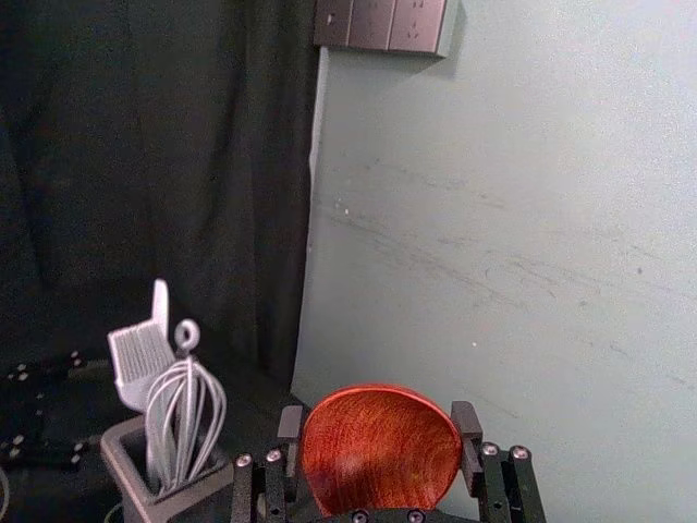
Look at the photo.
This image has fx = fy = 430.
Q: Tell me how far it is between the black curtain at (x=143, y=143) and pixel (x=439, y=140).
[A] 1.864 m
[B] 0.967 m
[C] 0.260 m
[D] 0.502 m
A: [D] 0.502 m
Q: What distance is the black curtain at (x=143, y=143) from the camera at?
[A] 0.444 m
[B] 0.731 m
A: [B] 0.731 m
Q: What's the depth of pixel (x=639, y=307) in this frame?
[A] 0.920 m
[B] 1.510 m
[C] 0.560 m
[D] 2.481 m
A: [C] 0.560 m
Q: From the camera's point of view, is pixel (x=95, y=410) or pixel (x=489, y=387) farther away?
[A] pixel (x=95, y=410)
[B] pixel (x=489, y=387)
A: [B] pixel (x=489, y=387)
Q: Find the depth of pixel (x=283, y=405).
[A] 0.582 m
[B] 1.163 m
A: [A] 0.582 m
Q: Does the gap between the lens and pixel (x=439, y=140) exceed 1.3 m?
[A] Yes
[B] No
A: [B] No
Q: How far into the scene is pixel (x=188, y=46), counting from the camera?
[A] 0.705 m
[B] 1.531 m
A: [A] 0.705 m
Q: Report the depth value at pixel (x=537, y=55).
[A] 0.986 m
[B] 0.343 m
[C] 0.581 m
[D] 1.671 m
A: [C] 0.581 m
